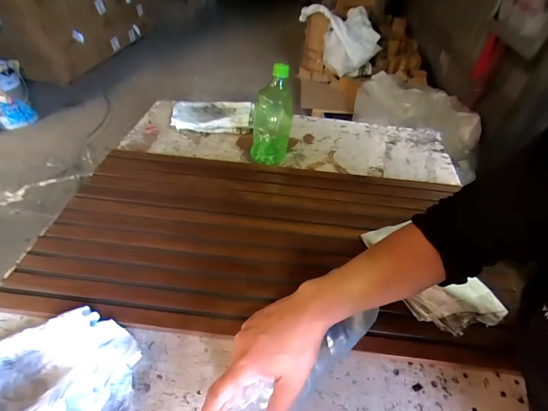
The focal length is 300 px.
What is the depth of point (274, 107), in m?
0.586
